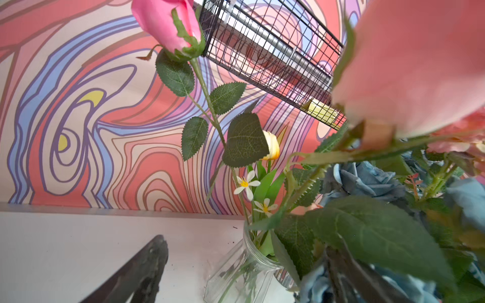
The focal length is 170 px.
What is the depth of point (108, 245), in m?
0.33
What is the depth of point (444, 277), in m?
0.06
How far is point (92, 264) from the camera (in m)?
0.30
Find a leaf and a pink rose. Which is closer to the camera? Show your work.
Leaf: at (196, 128), depth ≈ 19.4 cm
Pink rose: at (152, 11), depth ≈ 13.7 cm
Depths: 13.7 < 19.4
Closer to the camera: pink rose
